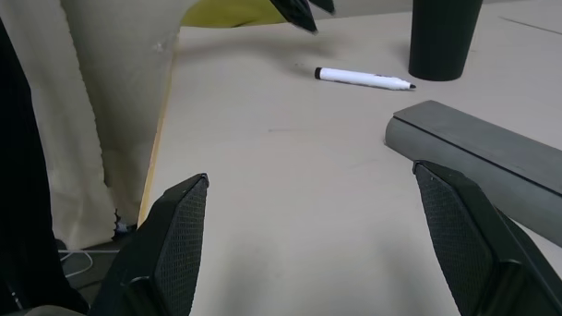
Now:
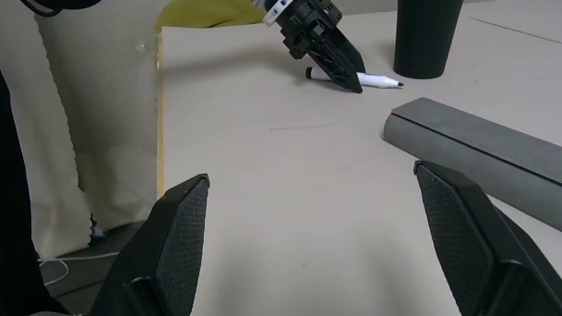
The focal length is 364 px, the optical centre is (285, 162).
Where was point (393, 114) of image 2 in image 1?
[395, 117]
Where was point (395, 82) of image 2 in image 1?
[407, 84]
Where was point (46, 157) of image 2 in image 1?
[74, 153]
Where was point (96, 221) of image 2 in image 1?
[120, 216]
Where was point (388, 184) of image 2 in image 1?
[383, 192]
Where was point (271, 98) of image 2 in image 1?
[276, 99]
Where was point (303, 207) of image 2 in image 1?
[287, 213]
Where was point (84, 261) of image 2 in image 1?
[106, 254]
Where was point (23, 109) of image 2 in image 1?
[53, 106]
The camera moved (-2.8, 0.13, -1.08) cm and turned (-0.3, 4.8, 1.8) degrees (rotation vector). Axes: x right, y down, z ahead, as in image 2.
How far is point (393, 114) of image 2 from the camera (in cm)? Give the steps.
Match in image 1: (395, 117)
Lens distortion: small
Corrected for the turn = (395, 117) rotated by (0.3, -4.8, -1.8) degrees = (361, 113)
Disparity in x = 361 - 393 = -32 px
Pixels from centre = 361 - 285 = 76 px
Depth = (focal length · move right - pixels from centre · move ahead) / disparity = (364 · (-2.8) - 76 · (-1.08)) / (-32) = (-1019.2 - (-82.08)) / (-32) = -937.12 / (-32) = 29.3 cm
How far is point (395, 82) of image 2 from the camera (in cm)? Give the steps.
Match in image 1: (407, 84)
Lens distortion: small
Corrected for the turn = (407, 84) rotated by (0.3, -4.8, -1.8) degrees = (372, 81)
Disparity in x = 372 - 395 = -23 px
Pixels from centre = 372 - 285 = 87 px
Depth = (focal length · move right - pixels from centre · move ahead) / disparity = (364 · (-2.8) - 87 · (-1.08)) / (-23) = (-1019.2 - (-93.96)) / (-23) = -925.24 / (-23) = 40.2 cm
